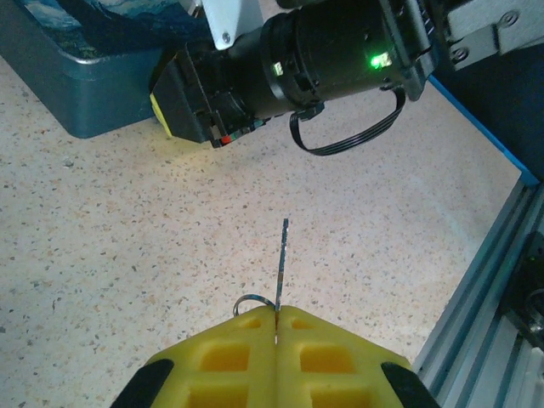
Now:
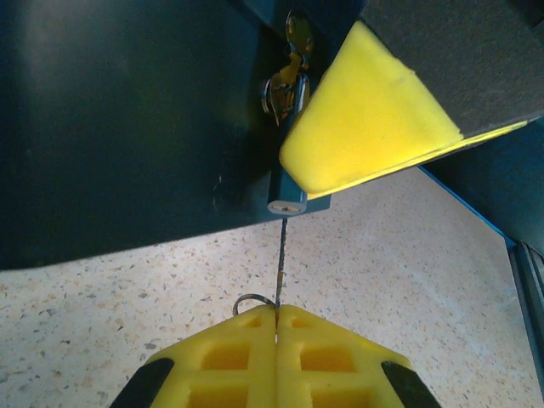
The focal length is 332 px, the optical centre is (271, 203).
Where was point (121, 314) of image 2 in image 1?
[154, 144]
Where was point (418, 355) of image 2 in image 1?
[358, 217]
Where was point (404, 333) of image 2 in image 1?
[352, 203]
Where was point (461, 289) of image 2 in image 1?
[431, 193]
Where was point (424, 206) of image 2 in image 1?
[432, 130]
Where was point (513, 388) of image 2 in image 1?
[439, 259]
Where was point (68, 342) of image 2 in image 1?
[126, 149]
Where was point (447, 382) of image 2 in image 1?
[375, 237]
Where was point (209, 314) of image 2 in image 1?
[206, 156]
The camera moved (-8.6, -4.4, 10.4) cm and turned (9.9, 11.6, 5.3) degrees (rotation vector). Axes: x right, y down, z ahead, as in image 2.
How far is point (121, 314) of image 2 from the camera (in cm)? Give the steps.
Same point in image 1: (154, 144)
Lens distortion: small
Without the rotation = (154, 144) rotated by (-9.9, -11.6, -5.3) degrees = (71, 214)
Shift in y = 214 - 314 = -100 px
Pixels from centre = 214 - 203 = 11 px
Depth = (focal length * move down - pixels from centre * move ahead) / shift = (332 * (-4.4) - 11 * 10.4) / (-100) = (-1460.8 - 114.4) / (-100) = -1575.2 / (-100) = 15.8 cm
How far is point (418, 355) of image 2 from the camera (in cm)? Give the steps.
Same point in image 1: (358, 217)
Lens distortion: small
Without the rotation = (358, 217) rotated by (-9.9, -11.6, -5.3) degrees = (293, 269)
Shift in x = 293 - 418 = -125 px
Pixels from centre = 293 - 271 = 22 px
Depth = (focal length * move right - pixels from centre * move ahead) / shift = (332 * (-8.6) - 22 * 10.4) / (-125) = (-2855.2 - 228.8) / (-125) = -3084 / (-125) = 24.7 cm
